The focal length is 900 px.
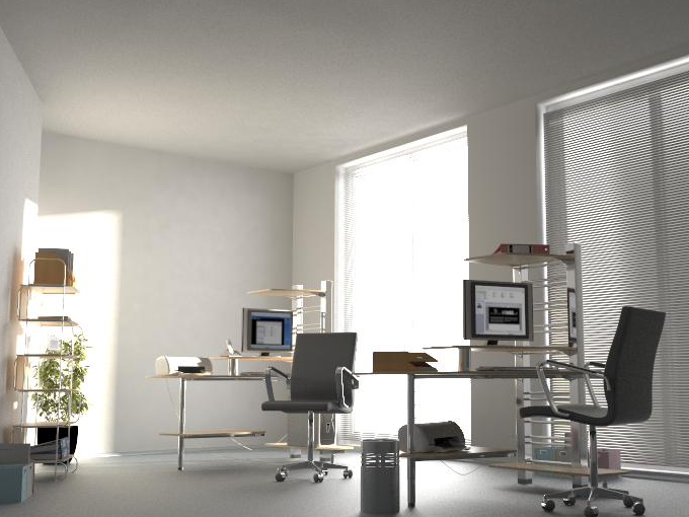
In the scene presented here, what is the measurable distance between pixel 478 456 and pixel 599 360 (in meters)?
1.94

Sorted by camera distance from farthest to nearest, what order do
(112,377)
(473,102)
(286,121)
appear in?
1. (112,377)
2. (286,121)
3. (473,102)

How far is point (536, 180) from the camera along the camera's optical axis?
23.5 feet

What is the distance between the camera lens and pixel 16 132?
670cm

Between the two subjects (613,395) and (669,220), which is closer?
(613,395)

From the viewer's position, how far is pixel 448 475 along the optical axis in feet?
21.2

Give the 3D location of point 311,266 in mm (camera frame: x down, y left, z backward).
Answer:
(82, 348, -9696)

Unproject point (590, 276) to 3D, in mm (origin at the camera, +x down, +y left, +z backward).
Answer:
(135, -1873, -6735)

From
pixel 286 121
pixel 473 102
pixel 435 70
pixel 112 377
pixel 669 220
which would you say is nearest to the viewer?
pixel 669 220

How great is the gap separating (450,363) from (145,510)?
149 inches

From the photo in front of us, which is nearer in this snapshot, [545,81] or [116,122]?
[545,81]

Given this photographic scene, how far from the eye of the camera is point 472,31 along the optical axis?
235 inches

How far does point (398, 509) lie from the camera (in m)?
4.70

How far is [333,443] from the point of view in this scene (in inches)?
296

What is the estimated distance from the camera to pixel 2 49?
616 centimetres

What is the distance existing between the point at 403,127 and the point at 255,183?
2237mm

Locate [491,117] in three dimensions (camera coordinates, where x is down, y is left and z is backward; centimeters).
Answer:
(-121, -127, -765)

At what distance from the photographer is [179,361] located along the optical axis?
7.38m

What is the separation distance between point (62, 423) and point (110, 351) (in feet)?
6.31

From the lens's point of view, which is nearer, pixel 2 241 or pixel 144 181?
pixel 2 241

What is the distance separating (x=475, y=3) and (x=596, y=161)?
1.88 metres

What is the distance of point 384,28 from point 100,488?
11.6ft

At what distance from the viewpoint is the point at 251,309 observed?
25.6ft
